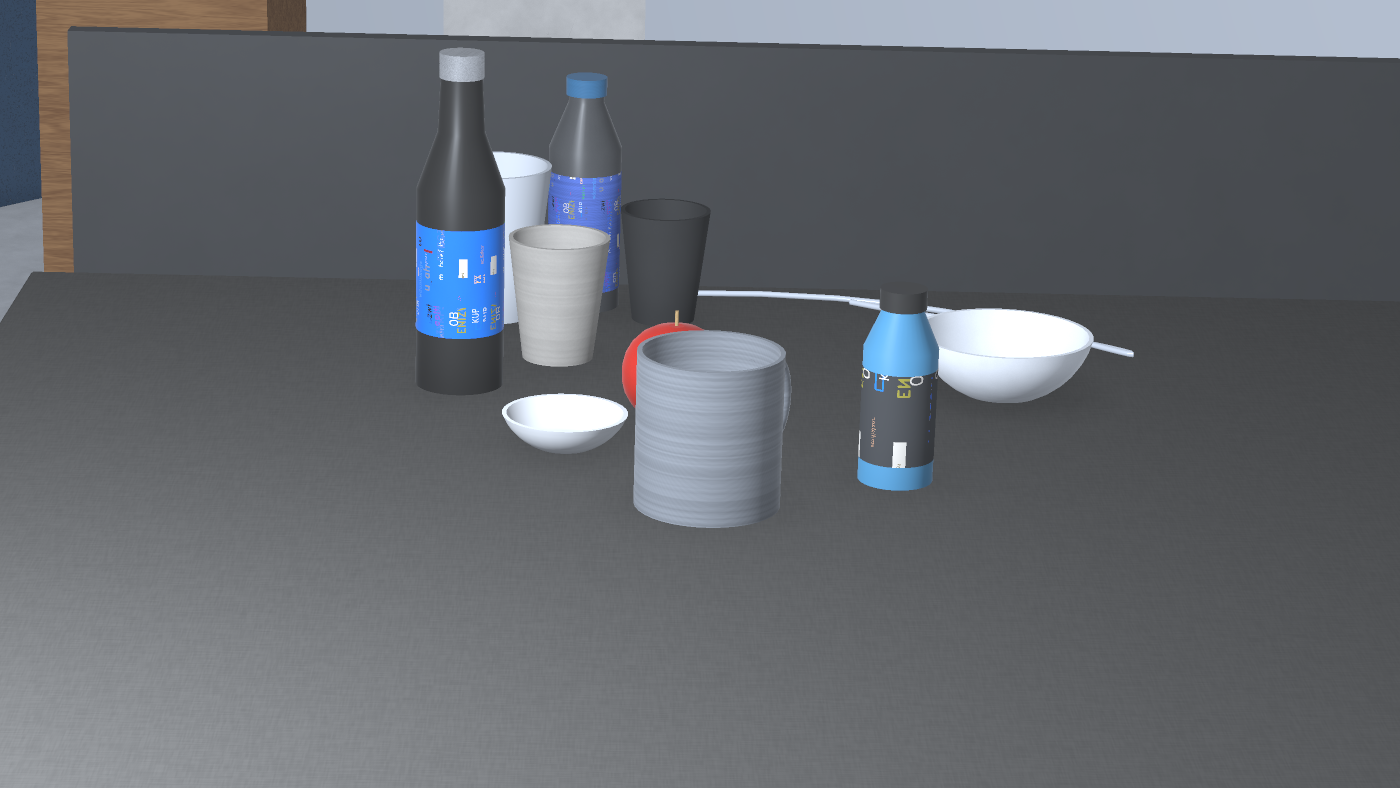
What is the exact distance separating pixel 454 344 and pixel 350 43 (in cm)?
57.6

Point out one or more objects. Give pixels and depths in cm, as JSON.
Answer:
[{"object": "mug", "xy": [709, 428], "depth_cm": 201.5}, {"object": "cup", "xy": [664, 257], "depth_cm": 242.5}]

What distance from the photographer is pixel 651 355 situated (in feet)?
6.79

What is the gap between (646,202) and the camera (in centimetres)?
247.0

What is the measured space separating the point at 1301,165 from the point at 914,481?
0.83 meters

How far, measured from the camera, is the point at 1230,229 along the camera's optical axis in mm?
2831

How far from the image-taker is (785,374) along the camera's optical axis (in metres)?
2.11

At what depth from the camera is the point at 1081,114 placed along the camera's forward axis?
279.8 cm

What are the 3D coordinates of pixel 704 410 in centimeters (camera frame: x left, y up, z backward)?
(-0.3, -1.0, -201.2)

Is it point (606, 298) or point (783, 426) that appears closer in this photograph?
point (783, 426)

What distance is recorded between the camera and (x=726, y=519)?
2034 mm

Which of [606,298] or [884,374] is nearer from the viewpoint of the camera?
[884,374]

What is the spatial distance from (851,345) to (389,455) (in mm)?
416

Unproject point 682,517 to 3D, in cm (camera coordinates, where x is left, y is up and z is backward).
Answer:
(1.1, -7.5, -203.5)

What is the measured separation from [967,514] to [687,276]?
0.44 metres

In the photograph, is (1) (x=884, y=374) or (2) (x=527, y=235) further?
(2) (x=527, y=235)

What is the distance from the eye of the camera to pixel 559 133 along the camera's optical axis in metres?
2.45

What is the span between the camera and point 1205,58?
9.142ft
